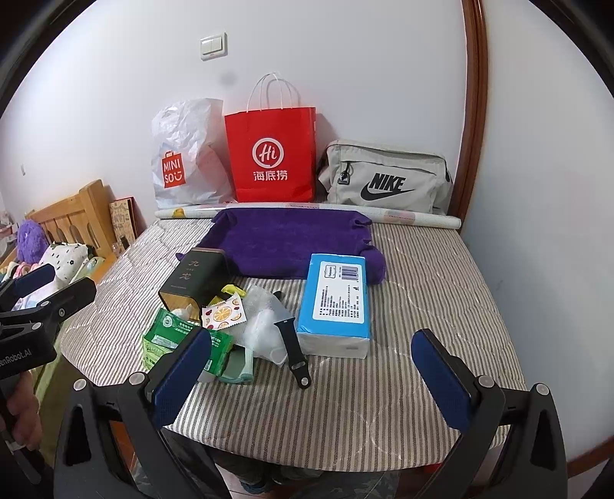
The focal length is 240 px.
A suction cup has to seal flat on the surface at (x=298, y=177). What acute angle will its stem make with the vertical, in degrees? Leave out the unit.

89

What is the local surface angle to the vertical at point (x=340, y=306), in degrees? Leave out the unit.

89

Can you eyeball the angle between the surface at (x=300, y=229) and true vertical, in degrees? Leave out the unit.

81

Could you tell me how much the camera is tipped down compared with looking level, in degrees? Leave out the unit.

36

